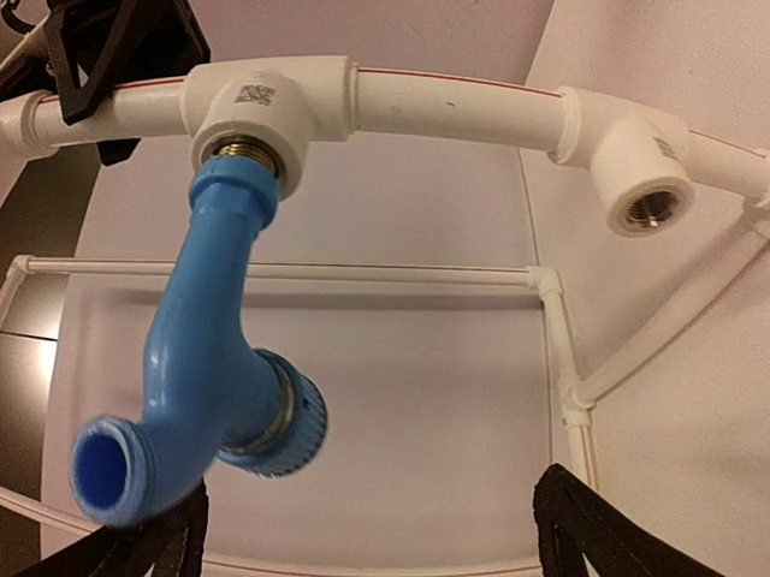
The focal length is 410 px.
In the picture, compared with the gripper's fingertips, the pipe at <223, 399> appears higher.
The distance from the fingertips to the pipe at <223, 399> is 4.4 cm.
